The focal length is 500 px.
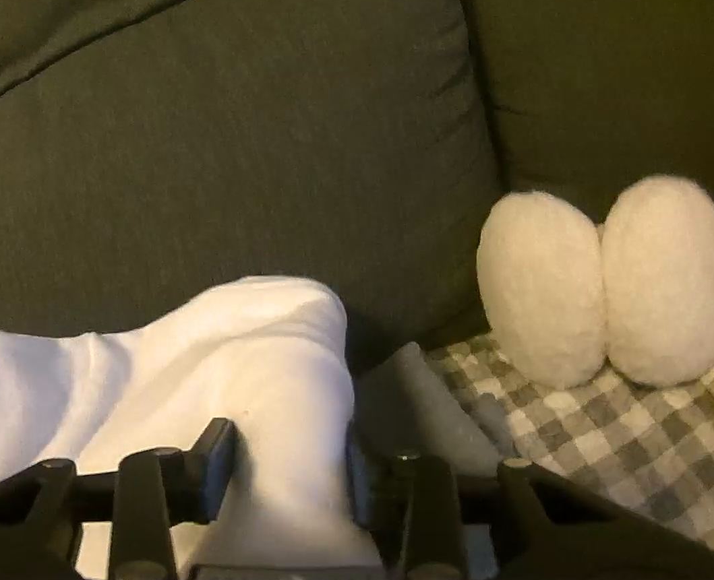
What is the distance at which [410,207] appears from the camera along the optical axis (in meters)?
0.291

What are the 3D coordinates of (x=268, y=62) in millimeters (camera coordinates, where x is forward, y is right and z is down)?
(270, -48, -135)

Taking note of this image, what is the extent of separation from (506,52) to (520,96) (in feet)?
0.109

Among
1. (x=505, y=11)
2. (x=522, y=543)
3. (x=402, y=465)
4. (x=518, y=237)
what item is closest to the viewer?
(x=522, y=543)

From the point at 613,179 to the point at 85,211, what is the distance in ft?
1.185

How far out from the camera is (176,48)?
0.268 meters

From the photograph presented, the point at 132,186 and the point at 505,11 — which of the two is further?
the point at 505,11

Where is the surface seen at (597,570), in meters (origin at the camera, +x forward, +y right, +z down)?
(0.053, 0.033, 0.036)

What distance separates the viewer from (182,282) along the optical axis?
0.280 metres

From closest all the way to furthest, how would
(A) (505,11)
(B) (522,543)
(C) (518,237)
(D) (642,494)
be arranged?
1. (B) (522,543)
2. (D) (642,494)
3. (C) (518,237)
4. (A) (505,11)

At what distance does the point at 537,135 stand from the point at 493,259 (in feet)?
0.408

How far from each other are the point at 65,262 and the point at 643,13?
0.454 m

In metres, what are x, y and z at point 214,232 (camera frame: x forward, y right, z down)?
(0.278, -0.081, -0.034)

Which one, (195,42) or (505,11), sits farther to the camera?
(505,11)

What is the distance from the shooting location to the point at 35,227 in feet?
0.900

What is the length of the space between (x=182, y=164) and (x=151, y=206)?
0.031 meters

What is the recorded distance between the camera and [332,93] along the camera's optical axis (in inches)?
10.84

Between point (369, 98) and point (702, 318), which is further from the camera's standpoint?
point (369, 98)

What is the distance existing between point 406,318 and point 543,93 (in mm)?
190

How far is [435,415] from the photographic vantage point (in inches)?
8.88

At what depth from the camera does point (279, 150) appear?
0.276 metres

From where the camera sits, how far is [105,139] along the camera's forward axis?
10.66 inches

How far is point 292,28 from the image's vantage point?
0.884 ft
